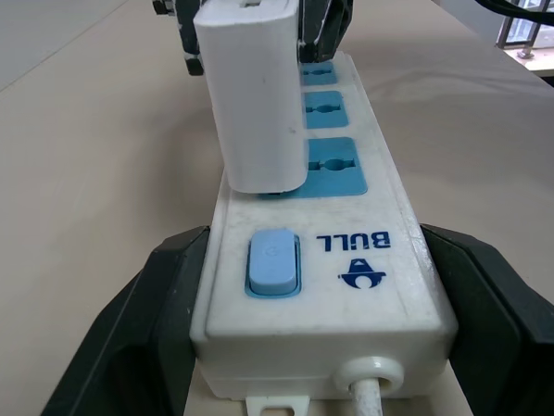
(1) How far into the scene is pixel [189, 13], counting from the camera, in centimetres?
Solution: 8.5 centimeters
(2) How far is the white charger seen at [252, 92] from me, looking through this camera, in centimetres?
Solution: 8.0 centimeters
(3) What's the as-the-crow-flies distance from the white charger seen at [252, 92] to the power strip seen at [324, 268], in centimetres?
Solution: 4.3 centimeters
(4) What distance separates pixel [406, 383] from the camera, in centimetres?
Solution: 8.7 centimeters
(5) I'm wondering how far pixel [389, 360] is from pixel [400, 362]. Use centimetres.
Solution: 0.3 centimeters
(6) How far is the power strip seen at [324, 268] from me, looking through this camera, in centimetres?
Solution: 8.6 centimeters
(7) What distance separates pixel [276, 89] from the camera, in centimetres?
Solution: 7.9 centimeters
